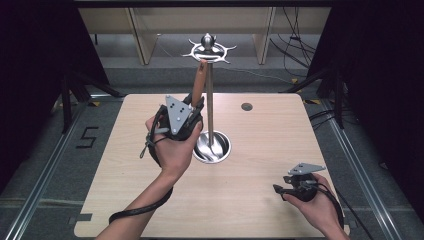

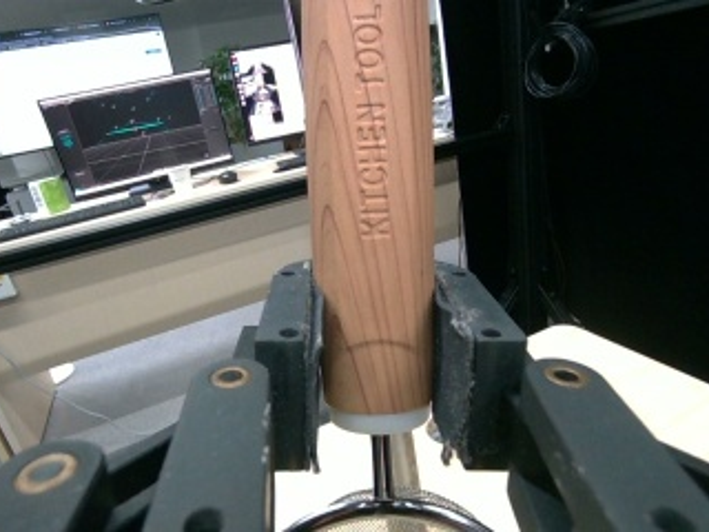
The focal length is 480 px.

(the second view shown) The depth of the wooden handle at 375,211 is 0.09 m.
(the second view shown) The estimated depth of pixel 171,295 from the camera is 1.71 m.
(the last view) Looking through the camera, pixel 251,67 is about 2.07 m away.
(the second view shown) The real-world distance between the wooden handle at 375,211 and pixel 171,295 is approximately 1.75 m.
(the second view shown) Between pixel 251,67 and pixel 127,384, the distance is 1.52 m.
